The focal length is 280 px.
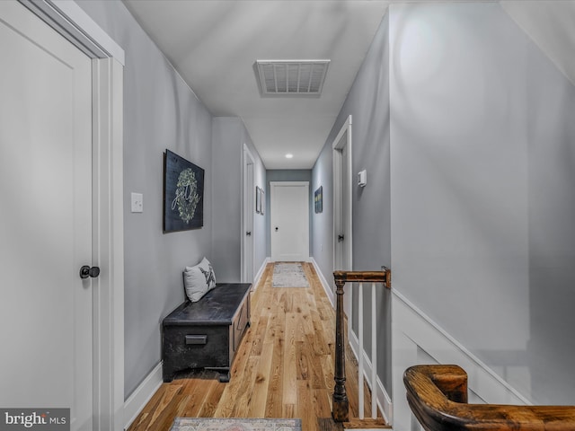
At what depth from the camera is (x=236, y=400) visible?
1802mm

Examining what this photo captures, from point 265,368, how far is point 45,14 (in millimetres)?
2403

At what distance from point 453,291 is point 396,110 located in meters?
1.08

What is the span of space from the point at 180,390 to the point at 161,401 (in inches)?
5.7

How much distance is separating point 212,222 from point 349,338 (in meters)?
1.96

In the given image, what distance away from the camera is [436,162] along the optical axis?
1.61 m

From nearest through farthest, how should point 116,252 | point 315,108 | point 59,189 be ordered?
point 59,189 < point 116,252 < point 315,108

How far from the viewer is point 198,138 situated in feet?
9.45

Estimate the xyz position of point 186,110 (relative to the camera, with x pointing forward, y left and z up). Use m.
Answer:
(2.55, 0.92, 0.95)

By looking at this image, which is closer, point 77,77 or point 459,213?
point 77,77

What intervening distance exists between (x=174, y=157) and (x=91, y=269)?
1.10m

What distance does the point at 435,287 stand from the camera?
63.1 inches

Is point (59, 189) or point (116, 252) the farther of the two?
point (116, 252)

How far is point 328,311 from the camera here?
347 cm

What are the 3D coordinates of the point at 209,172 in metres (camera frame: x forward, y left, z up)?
(3.29, 0.91, 0.50)

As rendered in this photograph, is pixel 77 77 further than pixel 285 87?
No

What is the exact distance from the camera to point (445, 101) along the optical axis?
1.62 m

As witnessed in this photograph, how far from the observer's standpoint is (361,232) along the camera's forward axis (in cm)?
223

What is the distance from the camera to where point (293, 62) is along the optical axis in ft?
7.24

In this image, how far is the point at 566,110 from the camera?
147 cm

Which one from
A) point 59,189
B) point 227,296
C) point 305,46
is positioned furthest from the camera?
point 227,296

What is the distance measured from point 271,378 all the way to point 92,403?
3.58ft

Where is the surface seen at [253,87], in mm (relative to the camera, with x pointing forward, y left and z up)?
(2662, 318, 1210)
